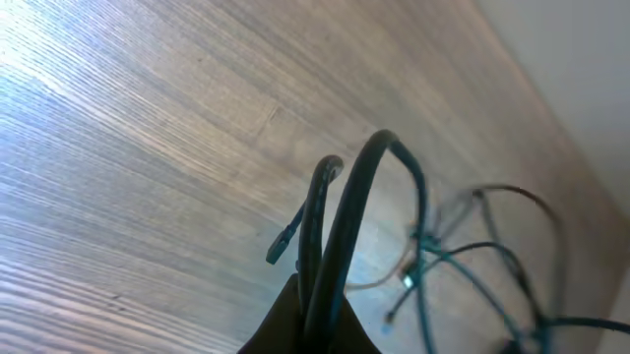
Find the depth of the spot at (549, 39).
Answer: 0.434 m
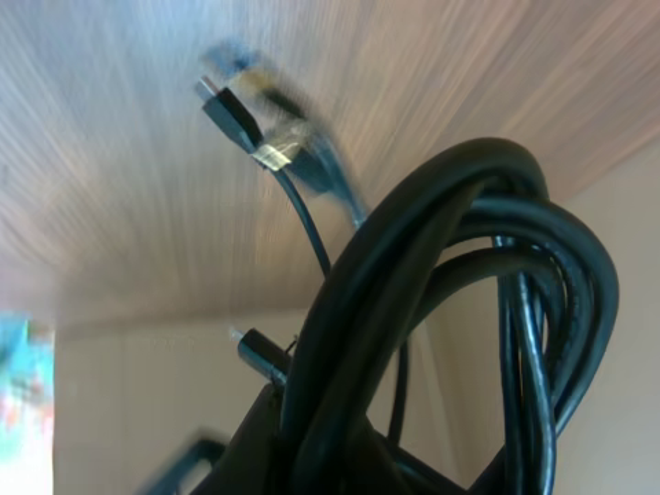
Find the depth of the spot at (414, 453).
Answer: 0.955 m
